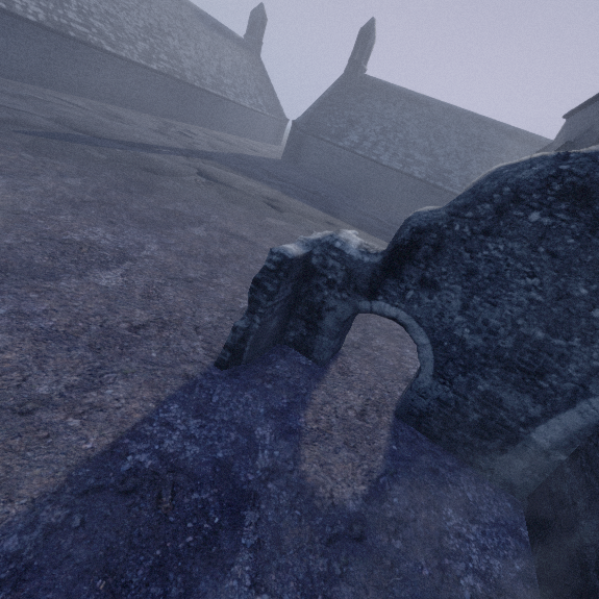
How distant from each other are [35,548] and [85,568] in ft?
1.22

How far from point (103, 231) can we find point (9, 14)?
60.5ft

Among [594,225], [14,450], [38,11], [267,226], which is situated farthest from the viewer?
[38,11]

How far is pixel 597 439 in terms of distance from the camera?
361 cm

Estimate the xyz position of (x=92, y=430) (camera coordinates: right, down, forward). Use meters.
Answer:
(-1.96, 1.24, 3.23)

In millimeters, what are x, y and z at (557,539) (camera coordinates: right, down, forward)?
(2698, 2495, 3442)

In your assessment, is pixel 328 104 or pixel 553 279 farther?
pixel 328 104

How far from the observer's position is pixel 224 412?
393 cm

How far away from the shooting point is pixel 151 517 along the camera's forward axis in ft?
9.13

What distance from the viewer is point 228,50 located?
33.6 metres

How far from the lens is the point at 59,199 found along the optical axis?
23.8 ft

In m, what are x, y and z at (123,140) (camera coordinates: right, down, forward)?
(-7.45, -6.78, 14.25)

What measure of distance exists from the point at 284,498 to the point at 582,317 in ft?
12.0

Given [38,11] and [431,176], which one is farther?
[431,176]

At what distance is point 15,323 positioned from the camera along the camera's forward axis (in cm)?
401

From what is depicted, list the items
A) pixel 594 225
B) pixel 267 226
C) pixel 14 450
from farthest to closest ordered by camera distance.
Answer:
pixel 267 226 → pixel 594 225 → pixel 14 450

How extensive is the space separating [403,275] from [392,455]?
7.56 ft

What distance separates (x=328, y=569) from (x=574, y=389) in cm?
326

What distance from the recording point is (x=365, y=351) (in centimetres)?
617

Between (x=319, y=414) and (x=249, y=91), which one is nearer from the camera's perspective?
(x=319, y=414)

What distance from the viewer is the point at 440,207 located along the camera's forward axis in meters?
4.08

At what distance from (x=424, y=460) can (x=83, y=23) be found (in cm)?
2759

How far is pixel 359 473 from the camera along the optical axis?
3825mm
